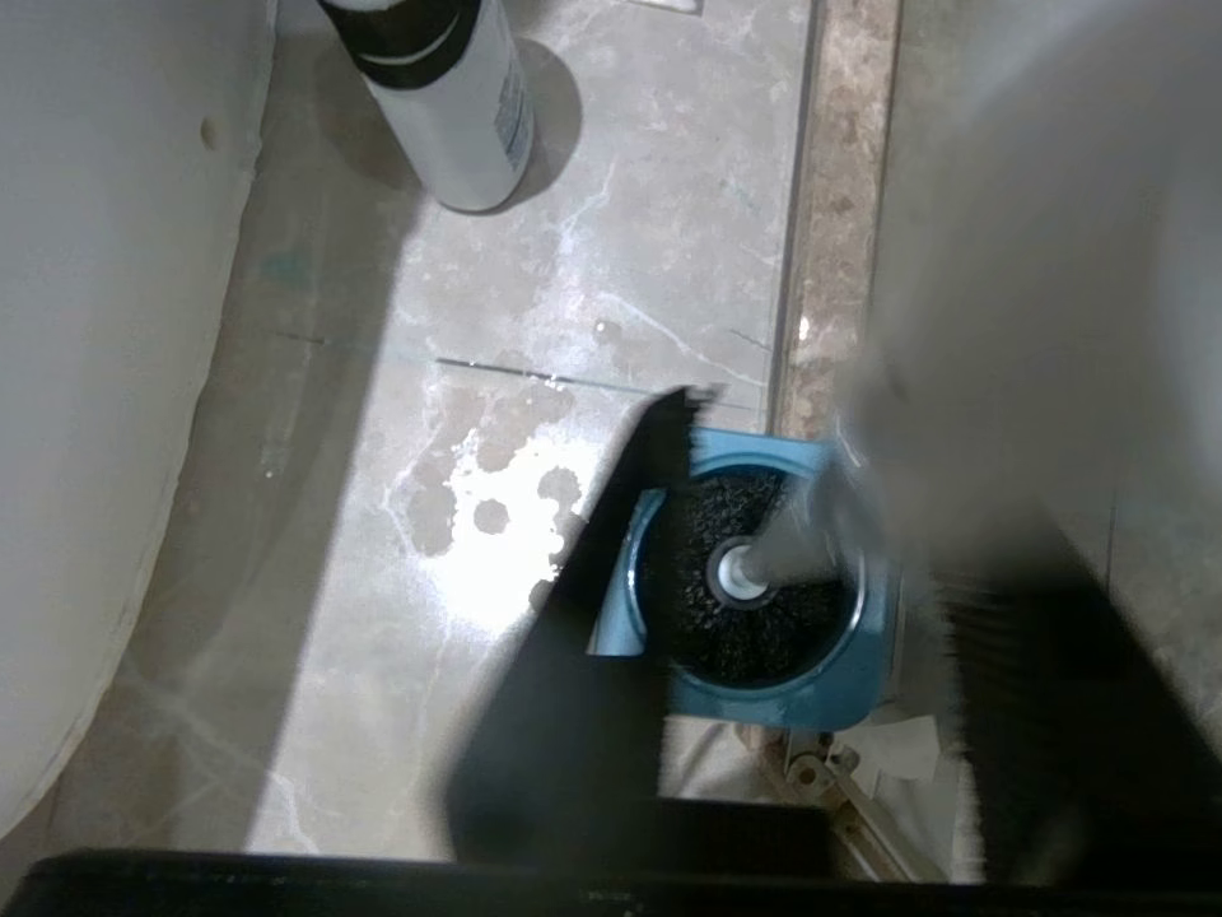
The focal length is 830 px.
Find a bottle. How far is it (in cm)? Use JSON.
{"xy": [429, 46], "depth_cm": 31.8}
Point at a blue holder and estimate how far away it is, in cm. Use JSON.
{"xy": [825, 698], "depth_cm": 28.3}
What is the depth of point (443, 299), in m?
0.456
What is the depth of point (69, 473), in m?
0.356
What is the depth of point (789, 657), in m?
0.287
